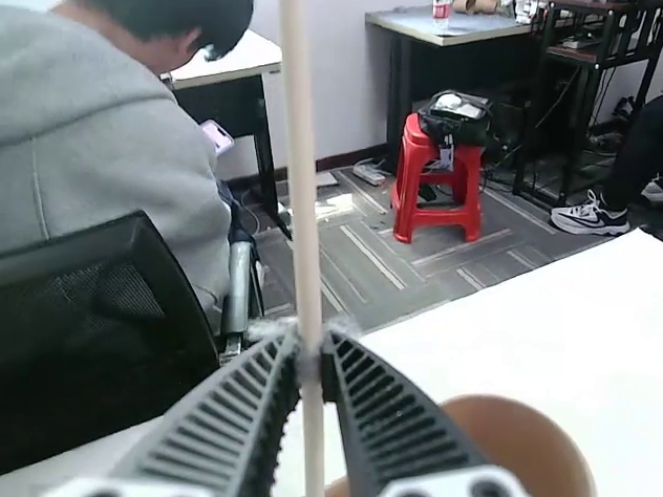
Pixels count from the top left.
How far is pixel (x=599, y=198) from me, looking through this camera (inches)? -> 74.6 inches
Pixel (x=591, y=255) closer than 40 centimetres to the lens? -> No
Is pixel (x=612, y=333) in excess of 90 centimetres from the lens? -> No
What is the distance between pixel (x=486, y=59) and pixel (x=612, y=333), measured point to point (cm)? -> 233.1 centimetres
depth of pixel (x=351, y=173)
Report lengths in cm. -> 245.5 centimetres
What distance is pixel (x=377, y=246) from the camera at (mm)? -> 1927 millimetres
